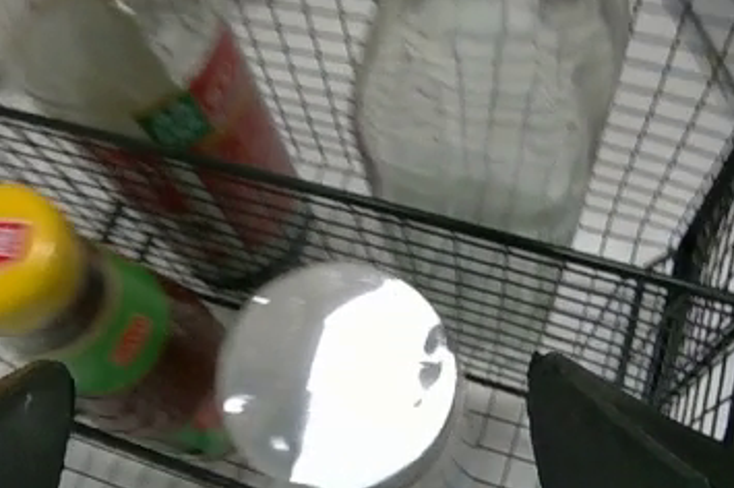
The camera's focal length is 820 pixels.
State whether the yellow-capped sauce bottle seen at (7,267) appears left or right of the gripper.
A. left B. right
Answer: A.
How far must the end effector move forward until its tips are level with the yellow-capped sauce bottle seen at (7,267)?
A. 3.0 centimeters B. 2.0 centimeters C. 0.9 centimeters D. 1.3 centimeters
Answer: A.
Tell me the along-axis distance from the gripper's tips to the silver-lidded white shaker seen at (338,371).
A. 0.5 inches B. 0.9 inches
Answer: B.
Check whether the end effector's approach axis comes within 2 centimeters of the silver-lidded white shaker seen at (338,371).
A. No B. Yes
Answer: A.
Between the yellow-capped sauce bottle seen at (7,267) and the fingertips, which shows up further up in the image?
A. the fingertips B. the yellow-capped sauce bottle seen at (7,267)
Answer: B.
